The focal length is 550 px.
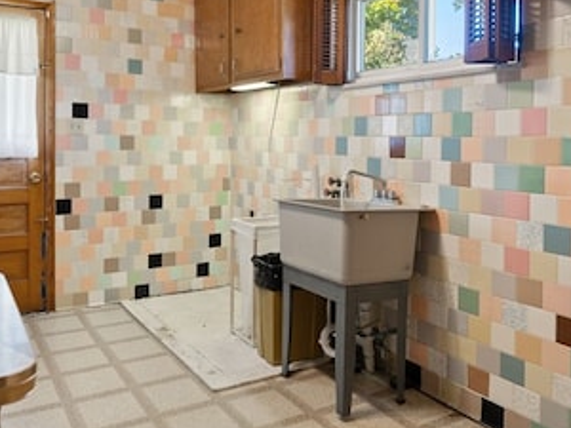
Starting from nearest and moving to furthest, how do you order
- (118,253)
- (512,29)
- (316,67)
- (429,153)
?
(512,29) → (429,153) → (316,67) → (118,253)

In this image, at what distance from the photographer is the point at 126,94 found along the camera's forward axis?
3642 millimetres

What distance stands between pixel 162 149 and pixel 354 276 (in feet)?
6.71

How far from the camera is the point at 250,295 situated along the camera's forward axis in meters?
3.07

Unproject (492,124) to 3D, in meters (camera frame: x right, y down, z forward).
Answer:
(0.80, -0.36, 2.20)

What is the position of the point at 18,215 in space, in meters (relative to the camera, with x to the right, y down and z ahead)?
(-1.71, 0.01, 3.37)

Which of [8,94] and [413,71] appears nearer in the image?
[413,71]

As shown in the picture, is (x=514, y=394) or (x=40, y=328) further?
(x=40, y=328)

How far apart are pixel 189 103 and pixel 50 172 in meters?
1.09

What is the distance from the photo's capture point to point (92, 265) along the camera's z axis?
367 centimetres

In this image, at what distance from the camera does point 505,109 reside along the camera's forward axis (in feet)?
7.04

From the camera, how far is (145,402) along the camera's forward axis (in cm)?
245

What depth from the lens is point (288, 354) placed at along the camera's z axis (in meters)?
2.77

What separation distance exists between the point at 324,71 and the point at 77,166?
1.77m

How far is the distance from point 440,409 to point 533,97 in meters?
1.35

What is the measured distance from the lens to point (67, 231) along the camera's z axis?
3.55 metres

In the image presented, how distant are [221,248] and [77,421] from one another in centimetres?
205

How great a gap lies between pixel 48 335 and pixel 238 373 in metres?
1.20

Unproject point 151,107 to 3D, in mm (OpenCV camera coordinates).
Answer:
(-963, -764, 3756)

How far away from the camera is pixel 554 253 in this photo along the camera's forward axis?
2057mm

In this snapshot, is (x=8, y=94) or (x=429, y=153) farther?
(x=8, y=94)

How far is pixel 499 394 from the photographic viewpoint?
7.61 feet

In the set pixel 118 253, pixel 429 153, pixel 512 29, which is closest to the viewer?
pixel 512 29
